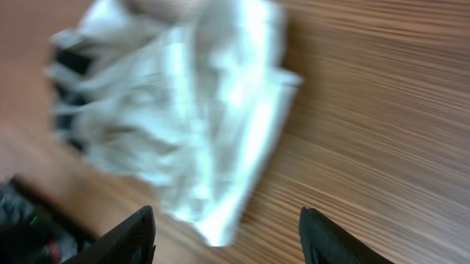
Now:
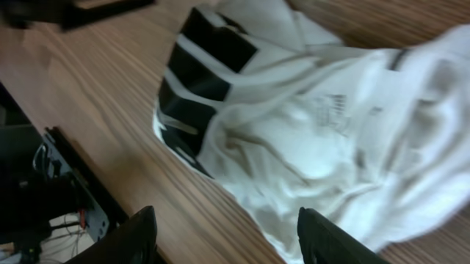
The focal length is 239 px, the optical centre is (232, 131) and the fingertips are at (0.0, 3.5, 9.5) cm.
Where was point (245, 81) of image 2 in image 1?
[97, 82]
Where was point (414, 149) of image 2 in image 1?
[212, 98]
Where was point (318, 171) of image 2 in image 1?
[172, 138]
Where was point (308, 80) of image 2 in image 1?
[135, 68]
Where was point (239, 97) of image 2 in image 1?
[101, 96]
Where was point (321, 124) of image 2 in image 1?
[162, 99]
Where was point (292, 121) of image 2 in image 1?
[139, 104]
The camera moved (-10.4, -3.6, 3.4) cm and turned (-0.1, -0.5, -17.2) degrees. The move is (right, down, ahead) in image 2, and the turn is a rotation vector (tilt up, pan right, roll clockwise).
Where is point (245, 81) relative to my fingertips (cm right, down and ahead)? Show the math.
Same point in image 1: (97, 82)
Lens distortion: small
With the camera's turn undone = (97, 82) rotated by (0.1, 0.5, 17.2) degrees = (120, 45)
Parallax in x = 120 - 245 = -125 px
Pixels from centre = 120 - 232 = -112 px
Depth = (focal length · move right - pixels from centre · move ahead) / parallax = (239 · (-10.4) - (-112) · 3.4) / (-125) = (-2485.6 - (-380.8)) / (-125) = -2104.8 / (-125) = 16.8 cm
Right of the camera = (x - centre x) · depth / focal length = (245 - 232) · 16.8 / 239 = 0.9 cm
Down from the camera = (y - centre y) · depth / focal length = (81 - 131) · 16.8 / 239 = -3.5 cm
Offset = (right, down, depth) - fingertips = (0.9, -3.5, 16.8) - (0.0, 3.5, 9.5) = (0.9, -7.0, 7.3) cm
If I closed now, would that point be between the fingertips? no
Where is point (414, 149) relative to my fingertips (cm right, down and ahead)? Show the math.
Same point in image 1: (212, 98)
Lens distortion: small
With the camera's turn undone = (212, 98) rotated by (0.1, 0.5, 17.2) degrees = (225, 93)
Parallax in x = 225 - 414 = -189 px
Pixels from centre = 225 - 232 = -7 px
Depth = (focal length · move right - pixels from centre · move ahead) / parallax = (239 · (-10.4) - (-7) · 3.4) / (-189) = (-2485.6 - (-23.8)) / (-189) = -2461.8 / (-189) = 13.0 cm
Right of the camera = (x - centre x) · depth / focal length = (414 - 232) · 13.0 / 239 = 9.9 cm
Down from the camera = (y - centre y) · depth / focal length = (149 - 131) · 13.0 / 239 = 1.0 cm
Offset = (right, down, depth) - fingertips = (9.9, 1.0, 13.0) - (0.0, 3.5, 9.5) = (9.9, -2.5, 3.5) cm
If I closed now, would that point be between the fingertips? no
